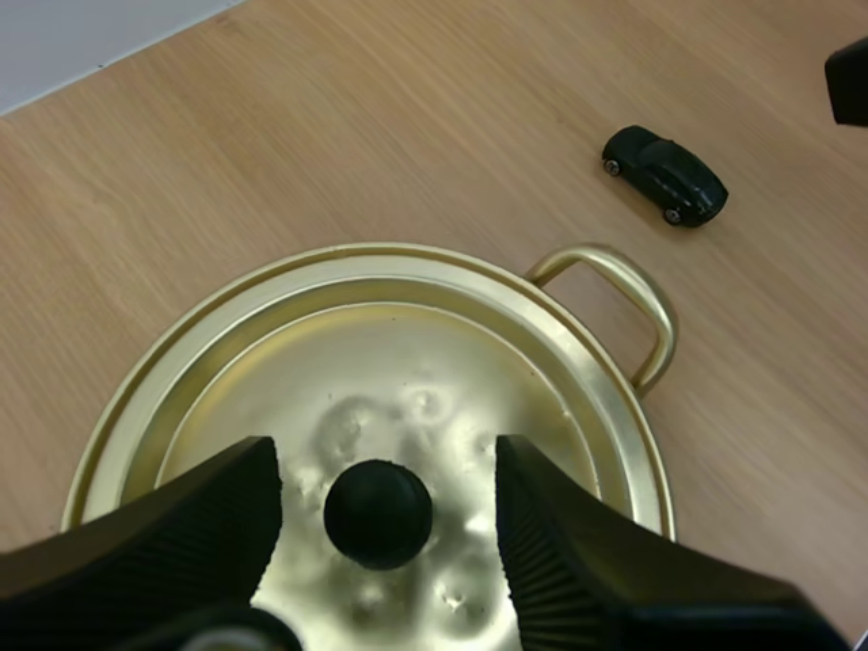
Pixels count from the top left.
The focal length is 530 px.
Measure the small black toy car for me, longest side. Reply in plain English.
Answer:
6.6 centimeters or so.
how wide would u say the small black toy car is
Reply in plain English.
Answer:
Around 2.9 centimeters across.
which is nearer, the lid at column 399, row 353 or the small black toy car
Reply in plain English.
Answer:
The closer one is the lid.
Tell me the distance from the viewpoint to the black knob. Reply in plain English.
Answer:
Roughly 12.6 centimeters from the viewpoint.
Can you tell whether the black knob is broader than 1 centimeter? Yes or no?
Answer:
yes
